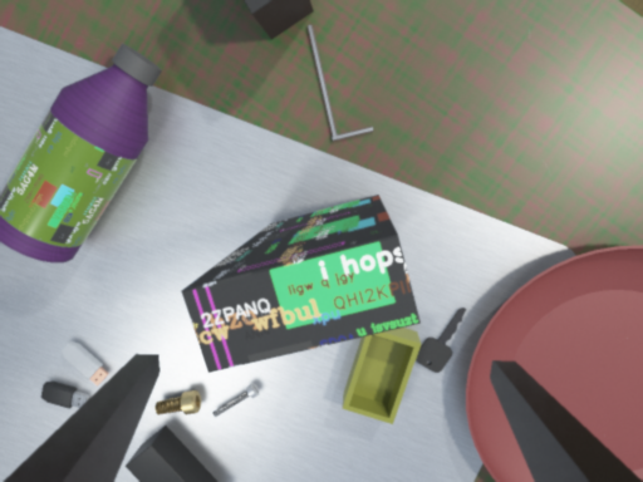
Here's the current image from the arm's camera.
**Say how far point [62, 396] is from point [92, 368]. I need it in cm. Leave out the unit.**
4

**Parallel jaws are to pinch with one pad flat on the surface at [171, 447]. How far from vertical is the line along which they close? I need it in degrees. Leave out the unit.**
90

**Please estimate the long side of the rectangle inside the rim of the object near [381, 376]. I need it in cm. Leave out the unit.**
6

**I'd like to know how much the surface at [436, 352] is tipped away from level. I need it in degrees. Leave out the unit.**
0

